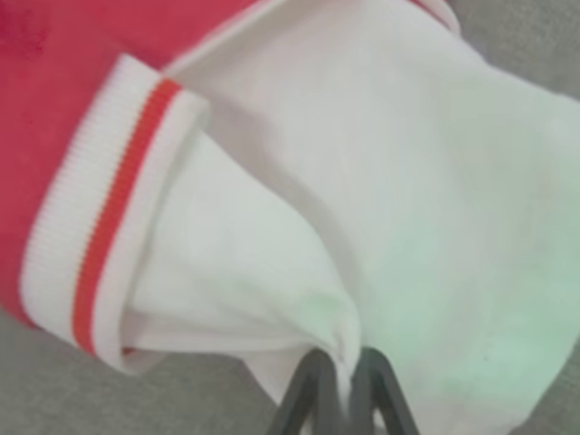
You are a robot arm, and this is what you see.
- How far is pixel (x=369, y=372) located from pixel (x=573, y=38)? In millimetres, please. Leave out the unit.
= 124
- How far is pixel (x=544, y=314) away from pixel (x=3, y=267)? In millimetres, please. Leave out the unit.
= 92
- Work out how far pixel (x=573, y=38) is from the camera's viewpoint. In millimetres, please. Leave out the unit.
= 167
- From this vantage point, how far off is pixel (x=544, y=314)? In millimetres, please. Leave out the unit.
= 110
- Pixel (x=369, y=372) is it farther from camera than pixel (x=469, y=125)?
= No
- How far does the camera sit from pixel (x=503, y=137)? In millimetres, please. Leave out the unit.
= 111
